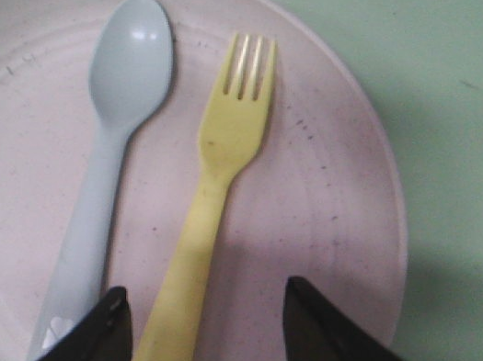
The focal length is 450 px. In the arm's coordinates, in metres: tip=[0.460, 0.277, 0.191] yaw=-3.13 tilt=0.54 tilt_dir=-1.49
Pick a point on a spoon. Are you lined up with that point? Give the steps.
Spoon: at (131, 69)
Spot straight below the gripper: (221, 303)
Offset right in the image ≈ -0.032 m
Offset up in the image ≈ 0.090 m
Image right, in the arm's axes = (cos(yaw), sin(yaw)) = (cos(-3.13), sin(-3.13)) = (-1.000, -0.012)
Image up, in the arm's axes = (-sin(yaw), cos(yaw)) = (0.012, -1.000)
Move = offset right · image right + offset up · image up = -0.032 · (-1.000, -0.012) + 0.090 · (0.012, -1.000) = (0.033, -0.090) m
Goal = tip + move = (0.460, 0.277) + (0.033, -0.090) = (0.493, 0.187) m
Length of the move = √(0.033² + (-0.090)²) = 0.096 m
Lined up (within 0.02 m)? 0.096 ≥ 0.02, so no
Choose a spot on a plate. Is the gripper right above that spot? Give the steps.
Plate: at (2, 111)
Spot straight below the gripper: (221, 303)
Offset right in the image ≈ -0.083 m
Offset up in the image ≈ 0.076 m
Image right, in the arm's axes = (cos(yaw), sin(yaw)) = (cos(-3.13), sin(-3.13)) = (-1.000, -0.012)
Image up, in the arm's axes = (-sin(yaw), cos(yaw)) = (0.012, -1.000)
Move = offset right · image right + offset up · image up = -0.083 · (-1.000, -0.012) + 0.076 · (0.012, -1.000) = (0.084, -0.075) m
Goal = tip + move = (0.460, 0.277) + (0.084, -0.075) = (0.544, 0.202) m
Length of the move = √(0.084² + (-0.075)²) = 0.113 m
Lined up (within 0.02 m)? 0.113 ≥ 0.02, so no
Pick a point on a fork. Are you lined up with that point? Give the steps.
Fork: at (235, 115)
Spot straight below the gripper: (221, 303)
Offset right in the image ≈ 0.009 m
Offset up in the image ≈ 0.072 m
Image right, in the arm's axes = (cos(yaw), sin(yaw)) = (cos(-3.13), sin(-3.13)) = (-1.000, -0.012)
Image up, in the arm's axes = (-sin(yaw), cos(yaw)) = (0.012, -1.000)
Move = offset right · image right + offset up · image up = 0.009 · (-1.000, -0.012) + 0.072 · (0.012, -1.000) = (-0.008, -0.072) m
Goal = tip + move = (0.460, 0.277) + (-0.008, -0.072) = (0.452, 0.205) m
Length of the move = √((-0.008)² + (-0.072)²) = 0.072 m
Lined up (within 0.02 m)? 0.072 ≥ 0.02, so no
